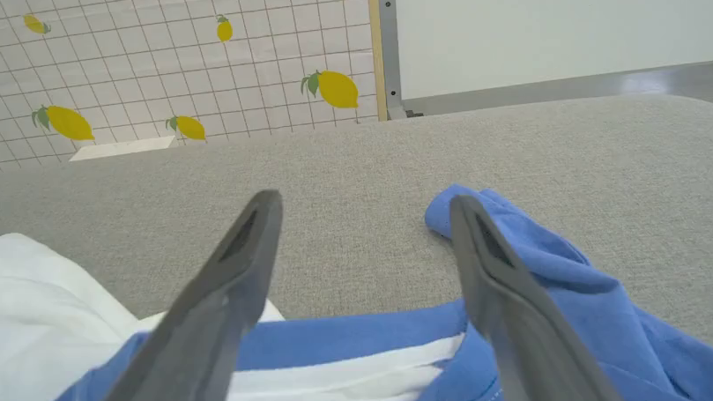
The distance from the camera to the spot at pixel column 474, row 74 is 44.2 inches.
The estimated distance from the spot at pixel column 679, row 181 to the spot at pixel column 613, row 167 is 1.7 inches.
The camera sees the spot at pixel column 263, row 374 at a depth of 7.2 inches.
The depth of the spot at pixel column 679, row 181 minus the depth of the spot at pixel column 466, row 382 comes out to 5.1 inches.
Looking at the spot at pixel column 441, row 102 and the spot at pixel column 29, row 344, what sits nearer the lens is the spot at pixel column 29, row 344.
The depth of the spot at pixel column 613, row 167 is 13.0 inches.
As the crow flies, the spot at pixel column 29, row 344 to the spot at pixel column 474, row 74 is 43.6 inches.
